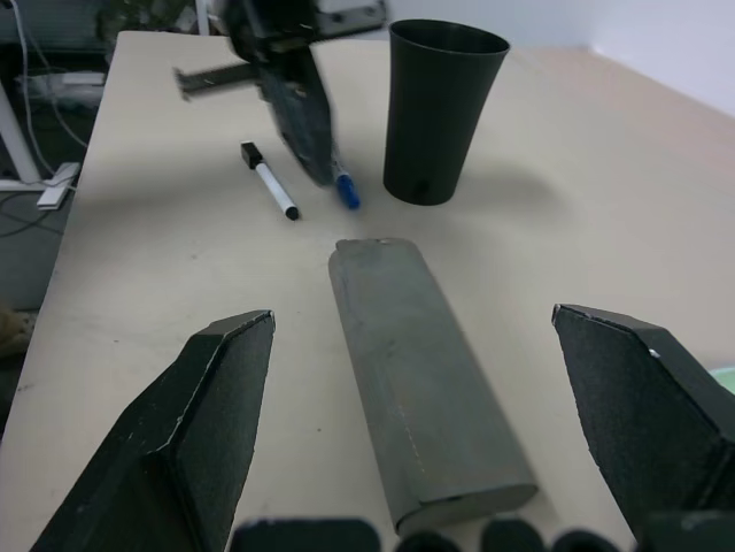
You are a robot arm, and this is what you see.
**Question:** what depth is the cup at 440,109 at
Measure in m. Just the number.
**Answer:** 0.285

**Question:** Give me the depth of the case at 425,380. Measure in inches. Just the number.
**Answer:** 7.4

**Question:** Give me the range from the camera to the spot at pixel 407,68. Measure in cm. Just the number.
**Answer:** 27.8

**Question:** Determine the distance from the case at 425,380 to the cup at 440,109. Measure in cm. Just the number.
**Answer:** 18.0

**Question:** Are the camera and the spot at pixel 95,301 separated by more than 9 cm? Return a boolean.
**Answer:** true

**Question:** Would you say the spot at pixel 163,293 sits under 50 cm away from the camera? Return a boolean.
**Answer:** true

